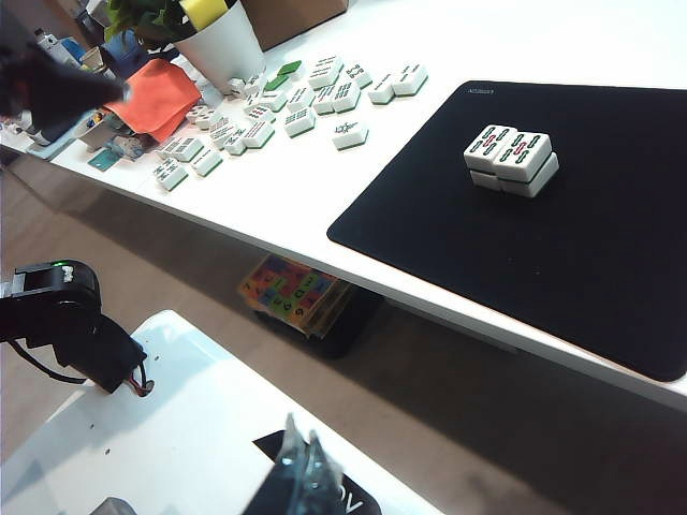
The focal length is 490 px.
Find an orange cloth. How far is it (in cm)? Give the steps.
Position in the image: (157, 92)
Edges: (131, 129), (182, 68)
Size in the image = √((182 - 131)² + (129 - 68)²) = 80 px
Physical size ≈ 16.3 cm
Distance = focal length × physical size / size in the image = 490 × 16.3 / 80 = 99.8 cm
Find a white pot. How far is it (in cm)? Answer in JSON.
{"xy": [219, 43], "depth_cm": 91.5}
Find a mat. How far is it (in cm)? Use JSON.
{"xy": [537, 247], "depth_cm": 41.2}
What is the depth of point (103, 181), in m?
1.00
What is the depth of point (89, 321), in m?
0.48
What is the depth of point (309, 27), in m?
1.05
